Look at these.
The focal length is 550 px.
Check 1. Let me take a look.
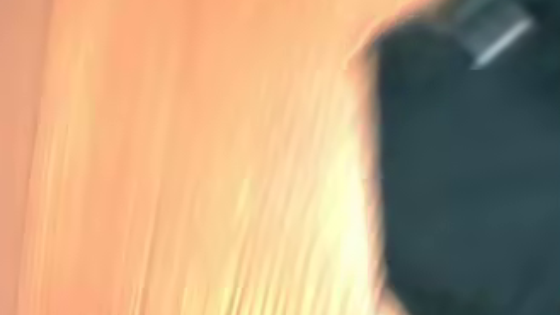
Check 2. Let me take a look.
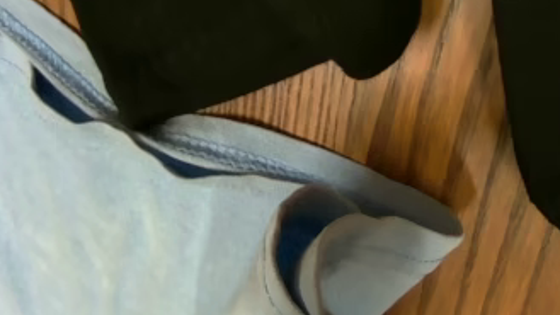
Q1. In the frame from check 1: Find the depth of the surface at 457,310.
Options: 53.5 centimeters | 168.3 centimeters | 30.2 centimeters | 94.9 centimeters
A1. 30.2 centimeters

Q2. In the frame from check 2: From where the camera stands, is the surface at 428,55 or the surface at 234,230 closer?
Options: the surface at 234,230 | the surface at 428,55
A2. the surface at 428,55

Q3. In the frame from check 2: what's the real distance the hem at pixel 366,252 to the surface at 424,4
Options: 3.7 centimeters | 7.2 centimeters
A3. 7.2 centimeters

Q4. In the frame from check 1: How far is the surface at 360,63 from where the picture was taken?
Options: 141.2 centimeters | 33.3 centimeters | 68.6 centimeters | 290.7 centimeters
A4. 33.3 centimeters

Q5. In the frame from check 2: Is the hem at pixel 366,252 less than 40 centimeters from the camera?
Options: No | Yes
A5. Yes

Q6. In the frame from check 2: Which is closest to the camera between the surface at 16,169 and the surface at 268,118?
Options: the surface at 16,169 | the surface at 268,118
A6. the surface at 268,118

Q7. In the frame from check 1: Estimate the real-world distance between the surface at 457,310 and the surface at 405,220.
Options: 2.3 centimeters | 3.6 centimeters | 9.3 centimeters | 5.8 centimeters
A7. 5.8 centimeters

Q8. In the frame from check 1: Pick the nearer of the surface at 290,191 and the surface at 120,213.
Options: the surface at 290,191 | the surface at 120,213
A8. the surface at 290,191

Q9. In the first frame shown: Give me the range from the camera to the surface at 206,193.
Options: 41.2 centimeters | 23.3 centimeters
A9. 41.2 centimeters

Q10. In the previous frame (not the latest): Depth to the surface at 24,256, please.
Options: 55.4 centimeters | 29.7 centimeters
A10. 55.4 centimeters

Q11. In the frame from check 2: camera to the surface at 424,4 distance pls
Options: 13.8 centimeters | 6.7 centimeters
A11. 13.8 centimeters

